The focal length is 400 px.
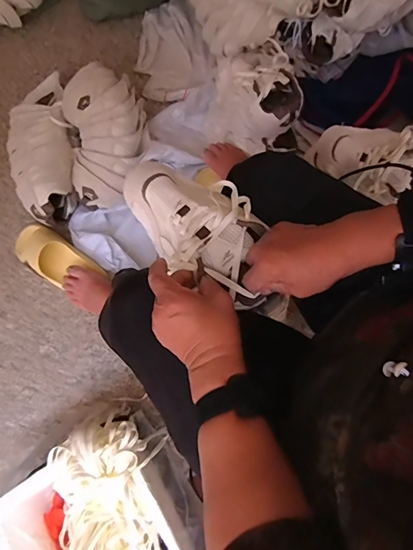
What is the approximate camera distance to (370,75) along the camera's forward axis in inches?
38.97

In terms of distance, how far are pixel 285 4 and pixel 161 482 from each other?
3.140 ft

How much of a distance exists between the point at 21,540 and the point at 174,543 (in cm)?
26.6

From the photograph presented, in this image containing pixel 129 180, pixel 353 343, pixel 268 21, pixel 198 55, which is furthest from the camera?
pixel 198 55

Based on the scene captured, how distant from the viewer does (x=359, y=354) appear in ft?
1.067

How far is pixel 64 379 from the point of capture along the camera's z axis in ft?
2.971

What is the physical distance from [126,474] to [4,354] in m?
0.449

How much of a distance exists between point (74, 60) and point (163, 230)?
3.169ft

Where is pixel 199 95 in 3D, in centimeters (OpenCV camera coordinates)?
(-1.7, -45.9, 100.1)

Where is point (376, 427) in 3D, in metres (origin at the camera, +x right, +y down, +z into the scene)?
(0.101, 0.090, 0.237)

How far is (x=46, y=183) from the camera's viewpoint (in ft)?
3.007

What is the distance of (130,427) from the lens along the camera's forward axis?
0.689m

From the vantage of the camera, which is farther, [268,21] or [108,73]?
[108,73]

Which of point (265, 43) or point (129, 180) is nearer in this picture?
point (129, 180)

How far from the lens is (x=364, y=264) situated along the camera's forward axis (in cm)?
36.2

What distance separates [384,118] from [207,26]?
49.4cm

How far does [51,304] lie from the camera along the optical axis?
0.969 meters

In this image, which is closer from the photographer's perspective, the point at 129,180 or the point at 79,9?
the point at 129,180

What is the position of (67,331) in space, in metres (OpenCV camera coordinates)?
(-0.315, 0.127, 0.938)

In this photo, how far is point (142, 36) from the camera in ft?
3.795

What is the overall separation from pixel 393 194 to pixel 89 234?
2.177 feet

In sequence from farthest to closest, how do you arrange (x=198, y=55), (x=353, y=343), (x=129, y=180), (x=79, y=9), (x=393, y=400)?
(x=79, y=9), (x=198, y=55), (x=129, y=180), (x=353, y=343), (x=393, y=400)

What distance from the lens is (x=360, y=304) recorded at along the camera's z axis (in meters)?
0.388
